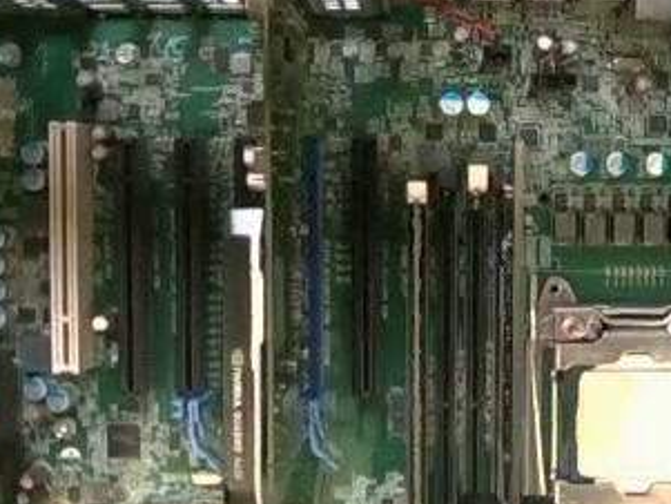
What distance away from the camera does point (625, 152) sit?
0.297 m

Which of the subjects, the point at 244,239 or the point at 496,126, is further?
the point at 496,126

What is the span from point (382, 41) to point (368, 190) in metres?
0.053

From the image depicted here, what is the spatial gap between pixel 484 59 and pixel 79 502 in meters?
0.213

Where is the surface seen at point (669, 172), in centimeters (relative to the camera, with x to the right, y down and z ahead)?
(11.9, -2.8, 30.1)

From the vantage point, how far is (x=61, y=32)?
32.1cm

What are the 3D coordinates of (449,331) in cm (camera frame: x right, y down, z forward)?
(4.1, 2.8, 30.8)

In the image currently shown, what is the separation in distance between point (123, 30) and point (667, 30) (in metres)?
0.192

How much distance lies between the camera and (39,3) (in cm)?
30.2

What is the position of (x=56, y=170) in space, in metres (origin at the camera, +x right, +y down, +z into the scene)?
(-0.093, -0.027, 0.307)

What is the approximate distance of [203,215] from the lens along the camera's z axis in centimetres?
31.5

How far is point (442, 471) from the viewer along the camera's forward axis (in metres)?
0.310

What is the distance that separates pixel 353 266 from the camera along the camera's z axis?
0.311m

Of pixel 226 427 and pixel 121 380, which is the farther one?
pixel 121 380

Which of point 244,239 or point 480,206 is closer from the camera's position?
point 244,239

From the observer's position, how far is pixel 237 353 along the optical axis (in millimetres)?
248

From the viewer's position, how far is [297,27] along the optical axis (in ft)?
0.915

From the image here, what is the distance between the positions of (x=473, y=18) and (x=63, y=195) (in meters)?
0.153

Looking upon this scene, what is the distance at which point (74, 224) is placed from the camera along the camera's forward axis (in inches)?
12.11

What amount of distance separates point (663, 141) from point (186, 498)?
21.3 cm
